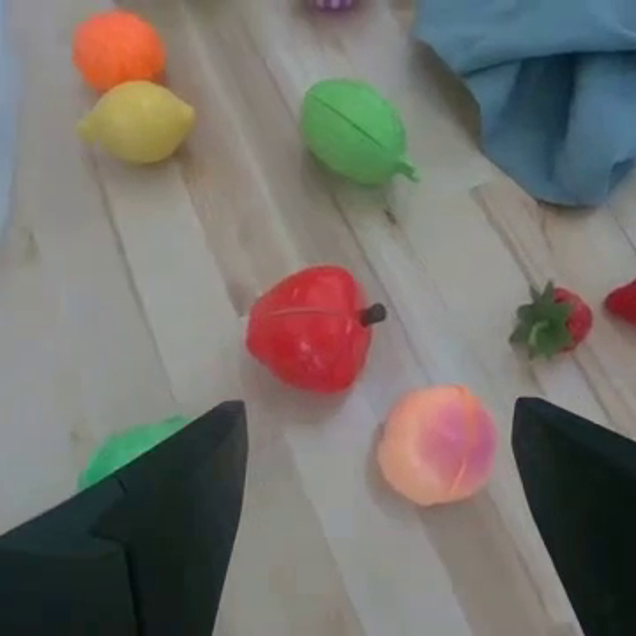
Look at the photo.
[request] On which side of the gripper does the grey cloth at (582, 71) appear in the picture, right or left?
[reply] right
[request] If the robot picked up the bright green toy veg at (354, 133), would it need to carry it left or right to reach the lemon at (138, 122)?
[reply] left
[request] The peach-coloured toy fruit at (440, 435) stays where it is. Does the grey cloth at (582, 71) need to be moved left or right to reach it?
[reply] left
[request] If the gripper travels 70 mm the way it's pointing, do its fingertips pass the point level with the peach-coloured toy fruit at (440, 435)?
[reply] nope
